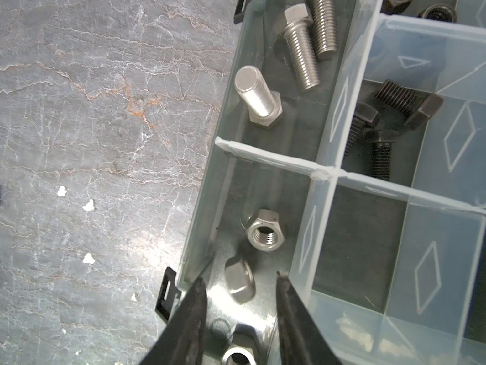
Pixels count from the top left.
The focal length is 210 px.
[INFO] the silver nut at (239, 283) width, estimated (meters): 0.020
